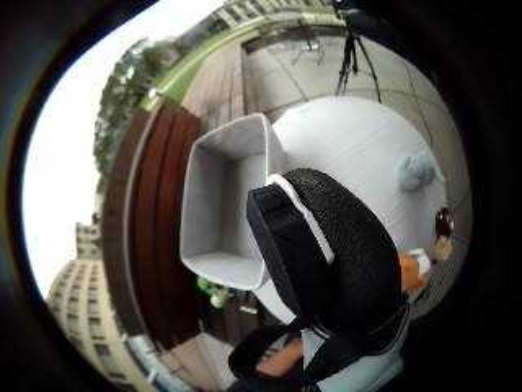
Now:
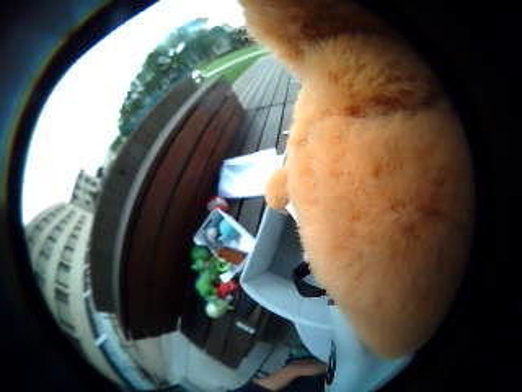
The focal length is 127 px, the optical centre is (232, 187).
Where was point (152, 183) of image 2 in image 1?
[135, 210]
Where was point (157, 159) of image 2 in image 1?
[132, 189]
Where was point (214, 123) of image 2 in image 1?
[172, 140]
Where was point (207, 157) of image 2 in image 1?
[175, 172]
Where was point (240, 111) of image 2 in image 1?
[195, 119]
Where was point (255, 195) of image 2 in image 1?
hidden
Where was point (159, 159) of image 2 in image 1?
[134, 188]
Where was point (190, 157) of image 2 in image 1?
[159, 178]
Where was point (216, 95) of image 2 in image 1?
[167, 114]
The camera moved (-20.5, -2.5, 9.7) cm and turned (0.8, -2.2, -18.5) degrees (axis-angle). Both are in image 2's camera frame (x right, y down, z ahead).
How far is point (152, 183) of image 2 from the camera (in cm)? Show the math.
Same point in image 1: (135, 210)
Lens distortion: too large to triangulate
Estimated depth ≈ 72.8 cm
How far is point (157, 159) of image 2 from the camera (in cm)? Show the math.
Same point in image 1: (132, 189)
Lens distortion: too large to triangulate
Estimated depth ≈ 74.9 cm
